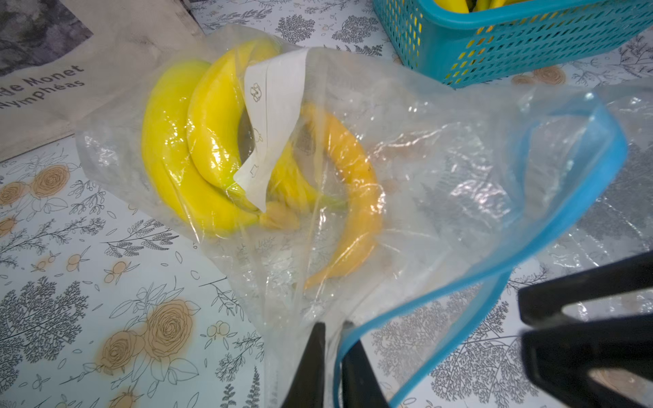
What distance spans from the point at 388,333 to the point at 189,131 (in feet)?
0.702

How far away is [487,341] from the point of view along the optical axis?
188 mm

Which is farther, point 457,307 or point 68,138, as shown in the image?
point 68,138

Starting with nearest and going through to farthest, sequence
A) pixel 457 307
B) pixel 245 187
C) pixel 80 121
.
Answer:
pixel 245 187
pixel 457 307
pixel 80 121

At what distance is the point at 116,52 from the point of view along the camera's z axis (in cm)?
23.6

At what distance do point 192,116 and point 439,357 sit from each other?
10.10 inches

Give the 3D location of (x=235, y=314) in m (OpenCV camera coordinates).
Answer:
(-0.082, 0.091, 0.200)

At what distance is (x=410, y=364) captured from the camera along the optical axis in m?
0.183

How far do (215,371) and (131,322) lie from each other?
0.087 meters

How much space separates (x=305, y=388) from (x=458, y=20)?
0.786ft

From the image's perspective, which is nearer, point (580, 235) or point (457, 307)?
point (457, 307)

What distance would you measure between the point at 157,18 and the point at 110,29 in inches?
1.80

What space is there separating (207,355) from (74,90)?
0.962 ft

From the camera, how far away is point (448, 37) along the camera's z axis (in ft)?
0.674

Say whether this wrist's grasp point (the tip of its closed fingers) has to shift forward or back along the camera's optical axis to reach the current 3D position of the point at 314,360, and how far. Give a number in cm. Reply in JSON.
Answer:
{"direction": "back", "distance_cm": 2.3}

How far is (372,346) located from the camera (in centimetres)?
18.8

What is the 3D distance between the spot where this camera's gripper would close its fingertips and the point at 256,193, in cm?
11.5

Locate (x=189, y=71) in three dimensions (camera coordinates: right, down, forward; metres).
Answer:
(-0.114, -0.100, 0.187)

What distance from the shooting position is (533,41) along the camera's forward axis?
237mm

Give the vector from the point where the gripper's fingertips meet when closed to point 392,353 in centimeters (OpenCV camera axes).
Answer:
(5.0, 6.4, 9.1)

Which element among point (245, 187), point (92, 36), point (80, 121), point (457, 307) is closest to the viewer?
point (245, 187)

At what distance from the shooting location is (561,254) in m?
0.212

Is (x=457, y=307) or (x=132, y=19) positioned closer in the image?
(x=457, y=307)

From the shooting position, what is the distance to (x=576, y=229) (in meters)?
0.220

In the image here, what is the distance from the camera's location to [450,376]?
0.180 m

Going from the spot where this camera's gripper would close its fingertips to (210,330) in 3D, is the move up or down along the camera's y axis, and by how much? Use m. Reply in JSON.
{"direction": "down", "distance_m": 0.052}

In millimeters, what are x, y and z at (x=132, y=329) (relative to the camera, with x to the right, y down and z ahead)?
(-171, 102, 197)
